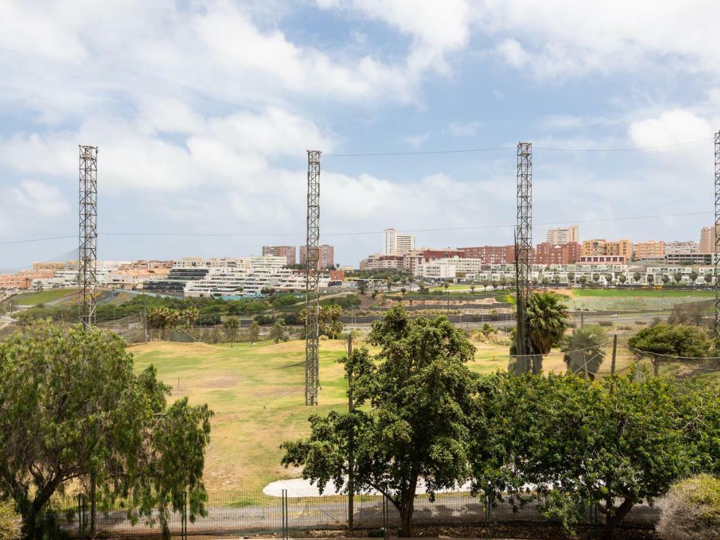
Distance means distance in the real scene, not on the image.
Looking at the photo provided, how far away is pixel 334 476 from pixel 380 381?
8.24ft

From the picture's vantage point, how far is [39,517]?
42.4 feet

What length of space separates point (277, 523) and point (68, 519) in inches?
206

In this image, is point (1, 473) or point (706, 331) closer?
point (1, 473)

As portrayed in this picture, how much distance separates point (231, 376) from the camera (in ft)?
122

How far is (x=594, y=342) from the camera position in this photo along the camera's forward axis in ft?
97.7

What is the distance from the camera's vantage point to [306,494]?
16360 millimetres

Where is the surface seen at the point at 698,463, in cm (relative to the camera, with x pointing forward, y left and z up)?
(1216, -778, -445)

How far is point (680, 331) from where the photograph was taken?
3263 centimetres

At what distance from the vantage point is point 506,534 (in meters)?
13.5

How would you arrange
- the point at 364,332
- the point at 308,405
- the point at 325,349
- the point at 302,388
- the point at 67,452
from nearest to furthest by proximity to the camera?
the point at 67,452 < the point at 308,405 < the point at 302,388 < the point at 325,349 < the point at 364,332

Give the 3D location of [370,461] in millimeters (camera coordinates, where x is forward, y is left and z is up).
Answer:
(13120, -250, -4735)

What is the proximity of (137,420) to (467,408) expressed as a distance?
8060 mm

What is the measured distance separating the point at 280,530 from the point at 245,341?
5386 cm

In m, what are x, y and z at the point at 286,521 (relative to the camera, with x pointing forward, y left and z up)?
(13.63, 1.87, -6.43)

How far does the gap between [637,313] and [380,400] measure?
72111 mm

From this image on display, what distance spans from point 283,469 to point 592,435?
10573 millimetres

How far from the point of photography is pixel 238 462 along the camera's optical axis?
19.2 metres

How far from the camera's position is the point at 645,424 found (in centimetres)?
1260

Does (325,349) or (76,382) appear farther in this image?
(325,349)

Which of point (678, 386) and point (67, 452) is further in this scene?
point (678, 386)

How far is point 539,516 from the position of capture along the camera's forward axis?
1420cm

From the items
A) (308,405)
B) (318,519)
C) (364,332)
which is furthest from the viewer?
(364,332)
